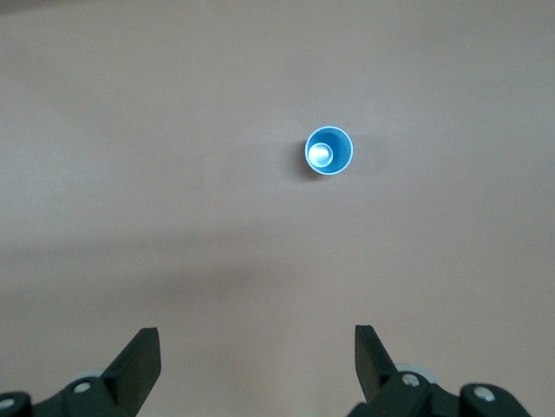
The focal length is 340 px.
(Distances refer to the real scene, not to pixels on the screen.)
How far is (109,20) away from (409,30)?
0.571 metres

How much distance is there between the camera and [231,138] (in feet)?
2.141

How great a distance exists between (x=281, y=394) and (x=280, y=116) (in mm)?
569

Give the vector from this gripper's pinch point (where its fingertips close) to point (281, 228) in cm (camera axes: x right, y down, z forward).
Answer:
(1.4, -2.2, 50.5)

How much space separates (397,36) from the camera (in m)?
0.635

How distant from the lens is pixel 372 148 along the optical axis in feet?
2.152

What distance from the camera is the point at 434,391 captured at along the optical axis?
0.104m

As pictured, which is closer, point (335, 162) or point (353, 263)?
point (335, 162)

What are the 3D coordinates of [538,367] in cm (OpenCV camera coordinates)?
(53.9, 32.9, 69.5)

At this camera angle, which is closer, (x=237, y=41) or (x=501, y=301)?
(x=237, y=41)

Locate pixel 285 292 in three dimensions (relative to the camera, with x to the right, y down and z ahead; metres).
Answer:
(0.012, 0.167, 0.680)

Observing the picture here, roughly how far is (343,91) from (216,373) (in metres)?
0.623

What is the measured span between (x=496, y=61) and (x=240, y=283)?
25.96 inches

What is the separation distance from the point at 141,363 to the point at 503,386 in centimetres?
83.1

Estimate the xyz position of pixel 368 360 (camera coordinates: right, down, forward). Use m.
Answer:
(0.033, 0.056, 0.124)

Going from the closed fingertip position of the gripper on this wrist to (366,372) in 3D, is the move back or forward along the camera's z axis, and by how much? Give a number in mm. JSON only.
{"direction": "back", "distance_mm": 33}

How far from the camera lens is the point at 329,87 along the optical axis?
645mm

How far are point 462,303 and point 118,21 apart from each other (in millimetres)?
876

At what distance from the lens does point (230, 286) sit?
0.678m

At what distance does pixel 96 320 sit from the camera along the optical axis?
68.2cm

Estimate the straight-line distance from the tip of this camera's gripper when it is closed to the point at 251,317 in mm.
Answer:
546

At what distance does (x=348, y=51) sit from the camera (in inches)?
25.12

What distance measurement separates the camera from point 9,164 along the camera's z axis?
25.75 inches

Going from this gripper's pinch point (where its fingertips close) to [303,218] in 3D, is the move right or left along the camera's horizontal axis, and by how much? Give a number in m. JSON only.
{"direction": "right", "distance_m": 0.059}
